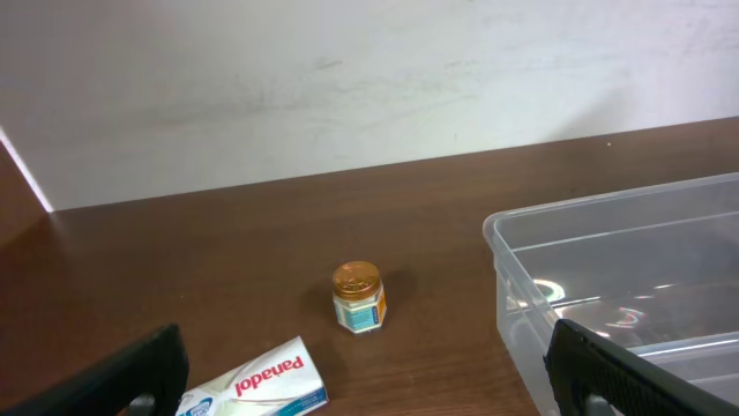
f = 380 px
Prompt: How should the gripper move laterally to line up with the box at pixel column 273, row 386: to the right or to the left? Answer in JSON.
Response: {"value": "left"}

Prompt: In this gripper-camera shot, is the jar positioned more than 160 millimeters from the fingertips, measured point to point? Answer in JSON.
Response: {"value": true}

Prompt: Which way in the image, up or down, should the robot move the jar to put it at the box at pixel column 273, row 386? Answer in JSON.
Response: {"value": "down"}

